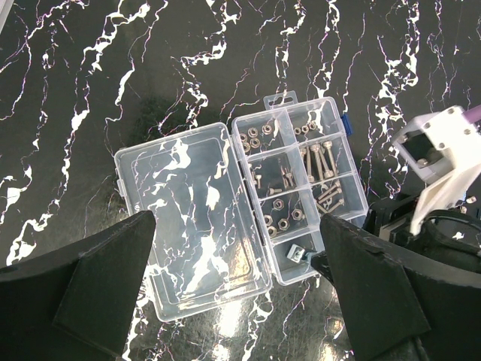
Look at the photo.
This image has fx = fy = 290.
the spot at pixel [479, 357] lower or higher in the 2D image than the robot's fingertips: Lower.
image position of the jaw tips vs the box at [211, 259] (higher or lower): Higher.
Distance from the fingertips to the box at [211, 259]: 218 millimetres.
